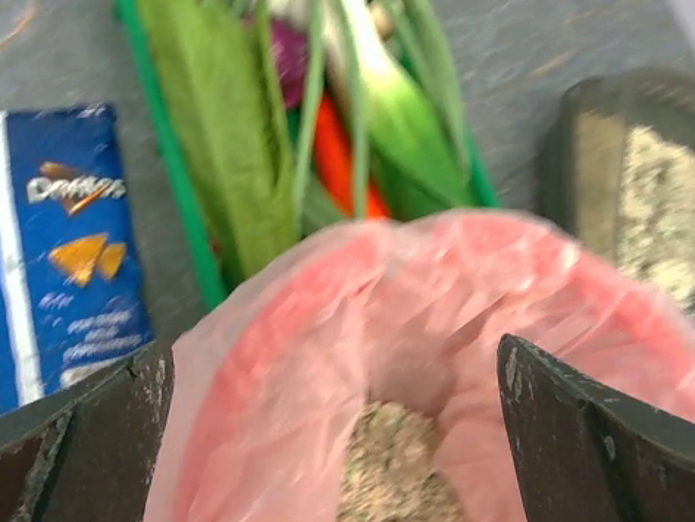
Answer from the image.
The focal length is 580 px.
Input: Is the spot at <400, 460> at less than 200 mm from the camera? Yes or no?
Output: No
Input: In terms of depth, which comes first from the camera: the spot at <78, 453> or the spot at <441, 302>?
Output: The spot at <78, 453>
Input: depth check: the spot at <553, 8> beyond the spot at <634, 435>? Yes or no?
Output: Yes
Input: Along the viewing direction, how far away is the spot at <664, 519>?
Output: 73 mm
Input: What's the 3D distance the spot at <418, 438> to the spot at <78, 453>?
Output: 336 mm
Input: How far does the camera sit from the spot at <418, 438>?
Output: 403 mm
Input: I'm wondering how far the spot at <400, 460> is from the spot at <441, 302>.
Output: 179 mm
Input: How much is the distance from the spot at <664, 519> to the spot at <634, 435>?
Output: 13 mm
